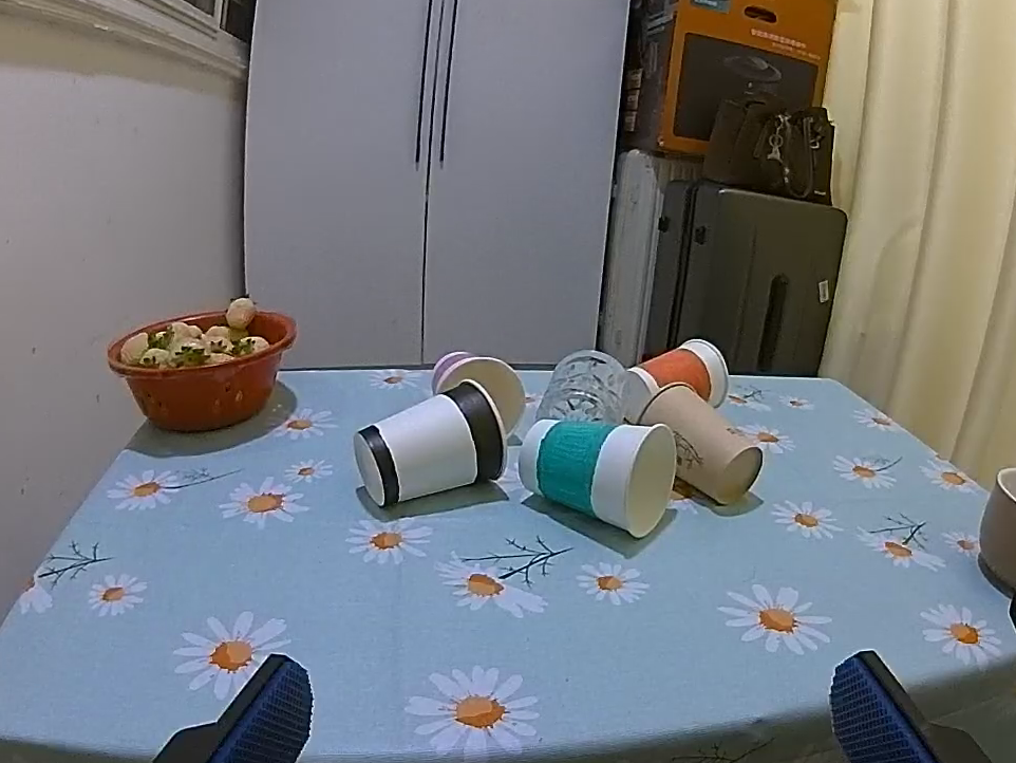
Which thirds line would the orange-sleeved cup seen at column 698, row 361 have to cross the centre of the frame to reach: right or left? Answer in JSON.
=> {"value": "left"}
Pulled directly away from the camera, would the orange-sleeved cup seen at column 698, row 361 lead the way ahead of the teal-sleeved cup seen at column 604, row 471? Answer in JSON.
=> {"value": "yes"}
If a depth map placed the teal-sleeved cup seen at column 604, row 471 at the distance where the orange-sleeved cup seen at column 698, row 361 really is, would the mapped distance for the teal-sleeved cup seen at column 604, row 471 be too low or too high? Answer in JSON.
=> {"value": "too high"}
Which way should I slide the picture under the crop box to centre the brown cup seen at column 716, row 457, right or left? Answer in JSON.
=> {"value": "left"}
